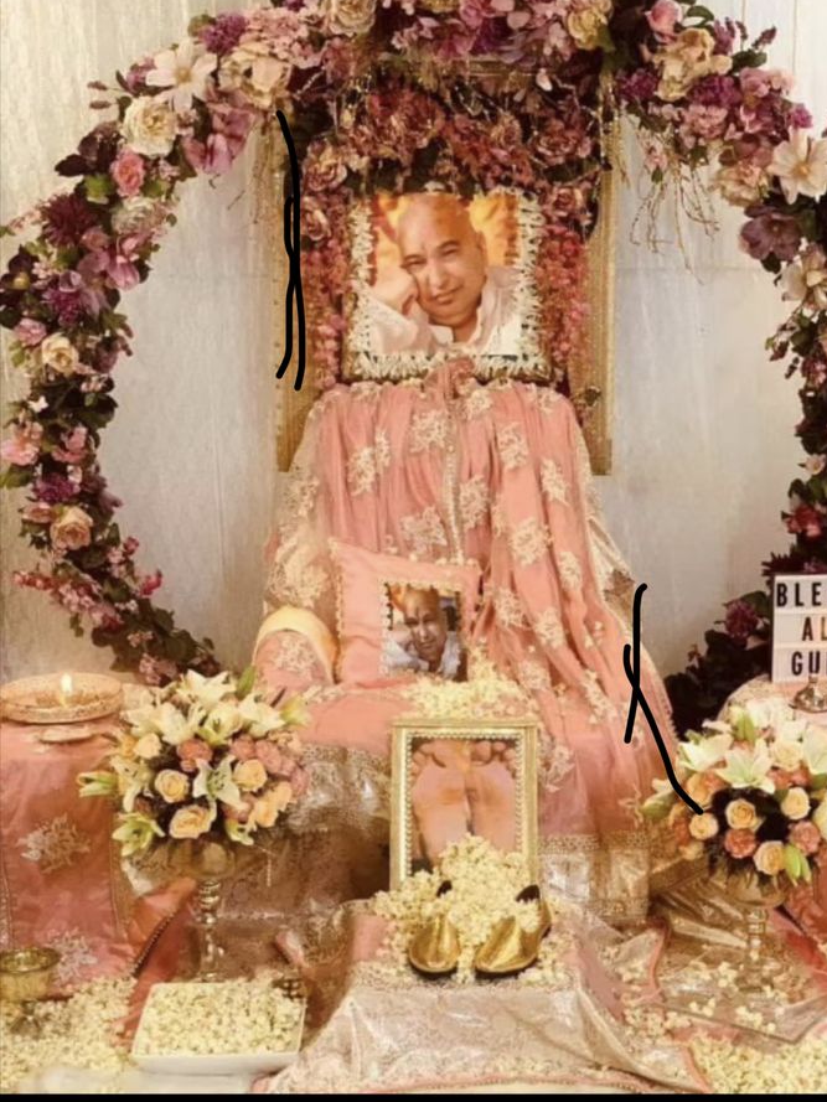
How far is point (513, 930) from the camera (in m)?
2.951
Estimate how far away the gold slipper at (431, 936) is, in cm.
295.3
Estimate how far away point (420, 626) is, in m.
3.891
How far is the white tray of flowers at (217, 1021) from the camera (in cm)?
297.9
